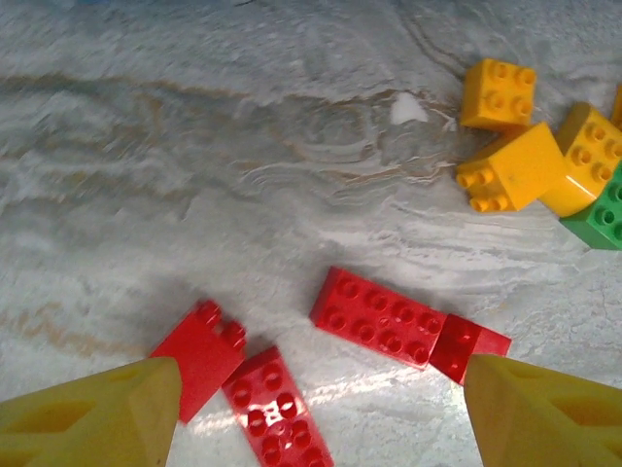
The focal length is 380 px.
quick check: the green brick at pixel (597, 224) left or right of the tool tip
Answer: right
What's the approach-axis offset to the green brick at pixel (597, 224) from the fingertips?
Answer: about 13.0 centimetres
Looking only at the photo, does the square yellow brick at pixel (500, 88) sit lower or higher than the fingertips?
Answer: higher
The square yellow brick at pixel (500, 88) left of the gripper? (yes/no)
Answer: no
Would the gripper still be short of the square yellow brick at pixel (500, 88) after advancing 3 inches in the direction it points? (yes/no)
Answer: yes
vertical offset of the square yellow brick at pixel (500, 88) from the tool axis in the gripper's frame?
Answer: 5.5 centimetres up
